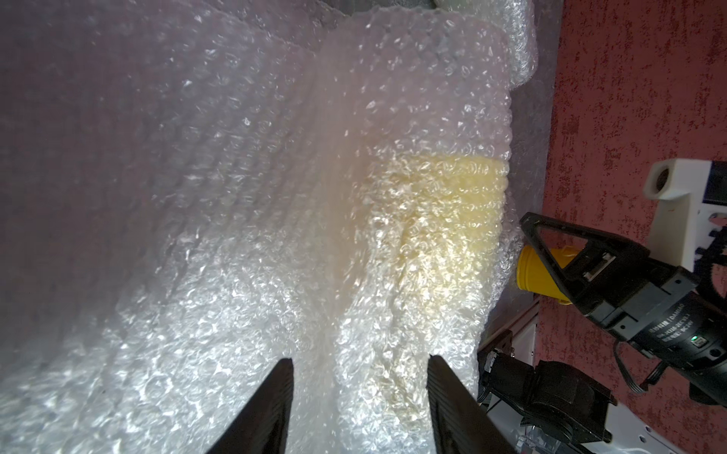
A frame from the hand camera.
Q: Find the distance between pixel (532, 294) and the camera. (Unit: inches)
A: 24.5
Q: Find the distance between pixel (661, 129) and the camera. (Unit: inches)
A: 19.4
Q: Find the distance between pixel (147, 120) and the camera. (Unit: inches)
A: 4.3
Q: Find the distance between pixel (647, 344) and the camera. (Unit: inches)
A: 8.2
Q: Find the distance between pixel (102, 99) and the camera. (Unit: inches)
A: 4.0
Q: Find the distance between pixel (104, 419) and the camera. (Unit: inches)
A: 4.4
